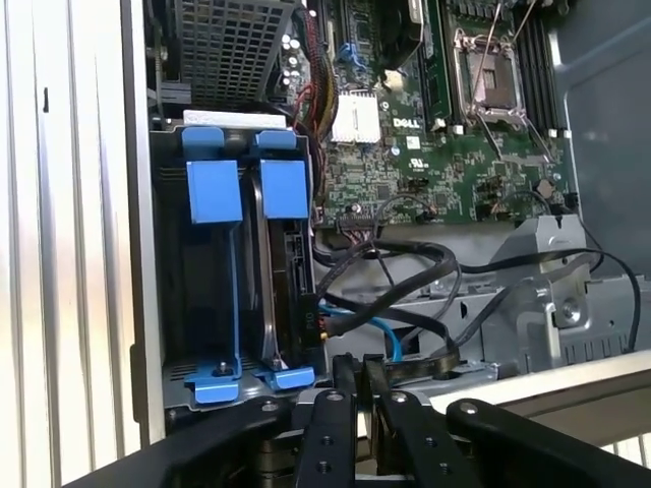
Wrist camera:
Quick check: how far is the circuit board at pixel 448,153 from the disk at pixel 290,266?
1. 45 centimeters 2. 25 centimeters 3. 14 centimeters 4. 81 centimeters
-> 2
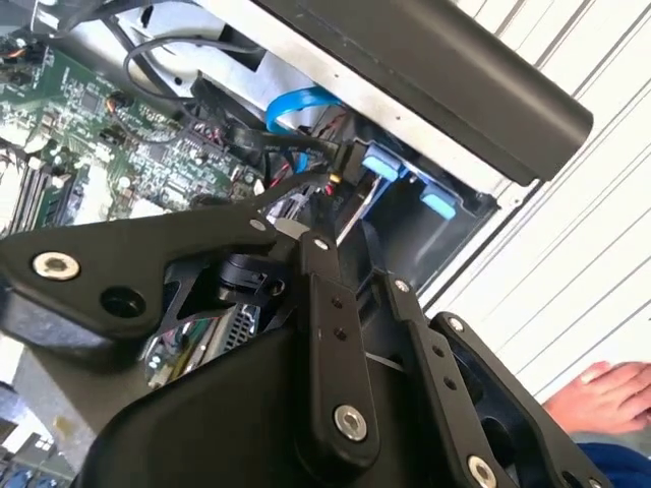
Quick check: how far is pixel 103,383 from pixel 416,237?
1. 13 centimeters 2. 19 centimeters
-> 2
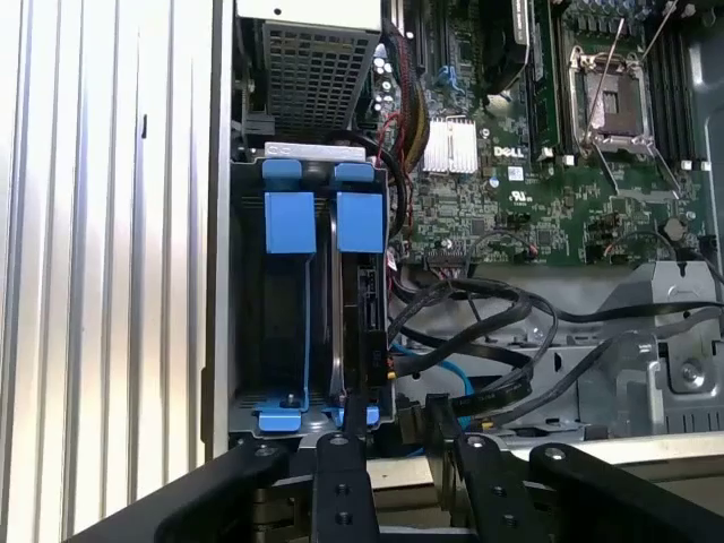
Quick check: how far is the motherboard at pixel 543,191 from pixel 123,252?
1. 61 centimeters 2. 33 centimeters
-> 2
